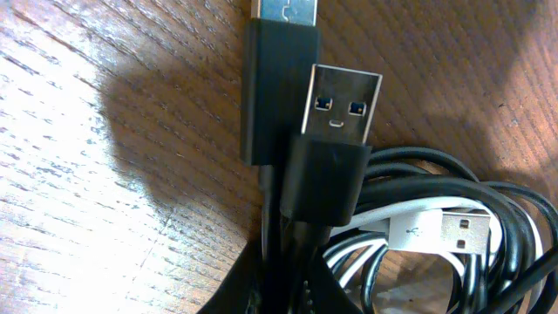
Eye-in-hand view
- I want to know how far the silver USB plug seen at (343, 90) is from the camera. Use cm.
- 5.5 cm.
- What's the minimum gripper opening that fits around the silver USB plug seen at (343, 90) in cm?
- 1.4 cm.
